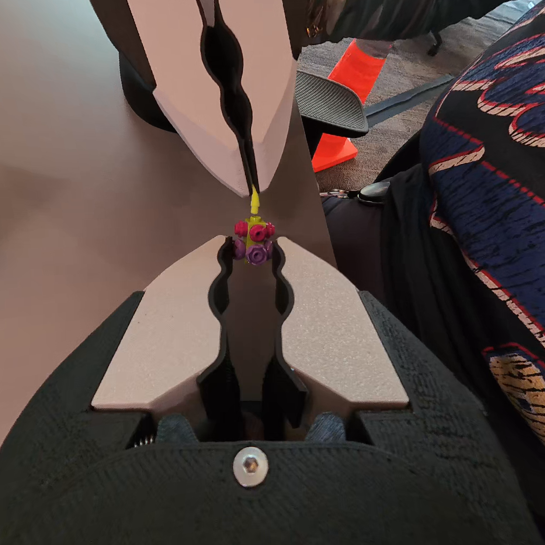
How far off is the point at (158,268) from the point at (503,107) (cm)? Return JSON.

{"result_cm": 19.0}

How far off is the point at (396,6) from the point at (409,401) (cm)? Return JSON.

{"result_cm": 28.5}

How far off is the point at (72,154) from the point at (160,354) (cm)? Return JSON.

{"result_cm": 17.3}

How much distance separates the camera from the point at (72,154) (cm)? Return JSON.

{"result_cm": 17.7}

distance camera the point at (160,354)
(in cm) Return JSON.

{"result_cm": 7.3}

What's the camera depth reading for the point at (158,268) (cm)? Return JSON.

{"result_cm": 16.6}

